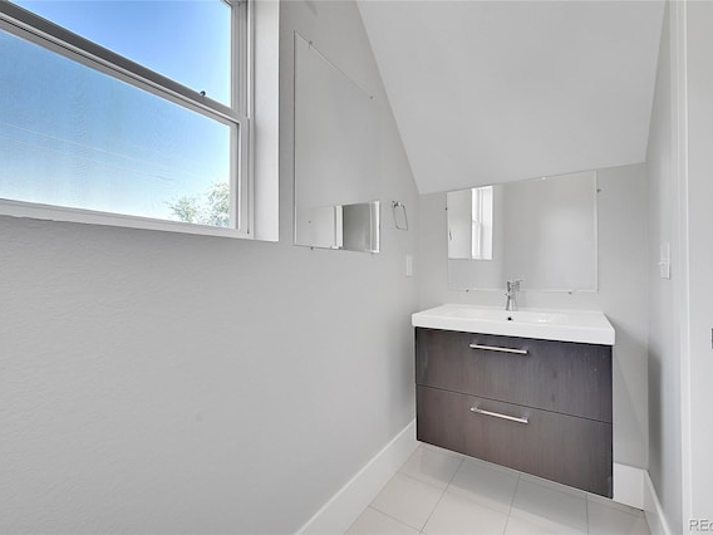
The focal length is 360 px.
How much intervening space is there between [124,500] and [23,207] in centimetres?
72

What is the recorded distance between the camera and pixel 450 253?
230 centimetres

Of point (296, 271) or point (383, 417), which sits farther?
point (383, 417)

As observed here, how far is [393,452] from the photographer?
2.05m

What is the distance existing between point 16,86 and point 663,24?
2094 millimetres

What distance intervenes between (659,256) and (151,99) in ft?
6.33

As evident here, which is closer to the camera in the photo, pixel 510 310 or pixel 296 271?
pixel 296 271

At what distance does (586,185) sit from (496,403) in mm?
1260

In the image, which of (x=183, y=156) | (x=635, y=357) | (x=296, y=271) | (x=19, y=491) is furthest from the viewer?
(x=635, y=357)

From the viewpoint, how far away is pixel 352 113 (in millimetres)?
1777

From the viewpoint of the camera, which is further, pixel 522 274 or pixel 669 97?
pixel 522 274

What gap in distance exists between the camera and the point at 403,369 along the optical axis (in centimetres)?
221

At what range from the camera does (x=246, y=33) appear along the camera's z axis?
1.35 meters

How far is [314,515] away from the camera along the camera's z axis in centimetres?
147

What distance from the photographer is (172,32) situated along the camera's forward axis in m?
1.12

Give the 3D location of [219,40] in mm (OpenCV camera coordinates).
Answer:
(-484, -802, 1277)

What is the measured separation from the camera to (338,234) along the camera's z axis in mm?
1660

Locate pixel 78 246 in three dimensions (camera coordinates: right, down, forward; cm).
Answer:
(-62, -5, 81)

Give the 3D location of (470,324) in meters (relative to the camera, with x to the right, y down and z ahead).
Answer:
(0.57, 0.28, 1.76)

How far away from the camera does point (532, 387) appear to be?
163cm

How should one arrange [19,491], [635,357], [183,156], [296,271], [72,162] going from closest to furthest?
1. [19,491]
2. [72,162]
3. [183,156]
4. [296,271]
5. [635,357]

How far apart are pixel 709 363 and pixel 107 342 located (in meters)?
1.63

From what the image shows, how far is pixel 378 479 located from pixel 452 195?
1.72 metres
